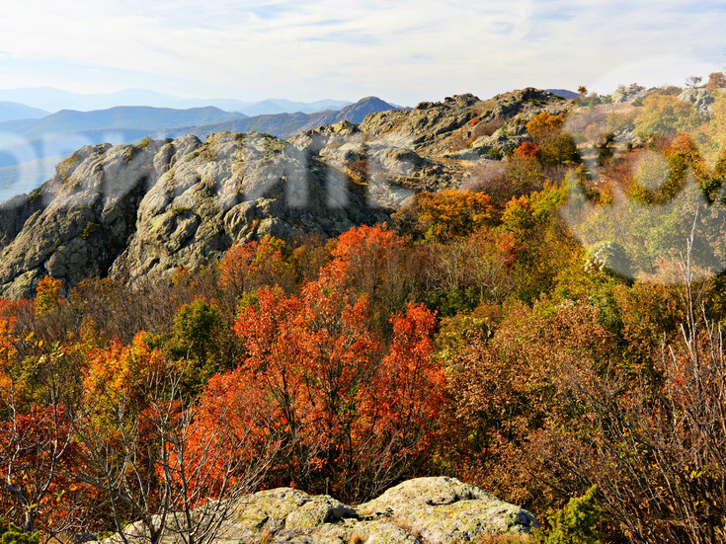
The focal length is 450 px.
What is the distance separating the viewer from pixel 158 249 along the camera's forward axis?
62.1m

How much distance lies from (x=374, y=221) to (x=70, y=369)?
1852 inches

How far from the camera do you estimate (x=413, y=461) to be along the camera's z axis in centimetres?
1892

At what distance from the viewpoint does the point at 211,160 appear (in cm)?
7052

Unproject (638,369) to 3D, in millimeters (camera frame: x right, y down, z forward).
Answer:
(10061, 3583, 16935)

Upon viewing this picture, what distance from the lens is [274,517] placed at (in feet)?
36.0

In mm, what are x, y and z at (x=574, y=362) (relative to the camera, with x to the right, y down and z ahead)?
(6974, 3011, 15212)

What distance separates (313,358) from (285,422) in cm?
282

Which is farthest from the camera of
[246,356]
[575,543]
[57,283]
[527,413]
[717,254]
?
[57,283]

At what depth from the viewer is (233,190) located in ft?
210

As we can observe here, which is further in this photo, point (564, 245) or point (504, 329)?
point (564, 245)

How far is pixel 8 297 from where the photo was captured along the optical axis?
2591 inches

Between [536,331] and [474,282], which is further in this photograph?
[474,282]

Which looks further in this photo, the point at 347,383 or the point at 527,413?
the point at 347,383

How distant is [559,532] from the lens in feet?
23.2

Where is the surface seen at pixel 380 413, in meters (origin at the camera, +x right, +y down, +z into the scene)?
(0.71, 5.90, 18.79)

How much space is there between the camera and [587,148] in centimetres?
7519

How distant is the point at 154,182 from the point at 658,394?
257ft

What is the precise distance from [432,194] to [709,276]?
43.3 m

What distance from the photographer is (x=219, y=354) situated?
28.9m

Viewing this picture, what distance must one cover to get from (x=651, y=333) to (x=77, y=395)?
26.4 metres

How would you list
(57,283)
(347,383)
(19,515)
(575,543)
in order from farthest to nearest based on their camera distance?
(57,283), (347,383), (19,515), (575,543)

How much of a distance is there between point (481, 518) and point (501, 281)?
2886cm
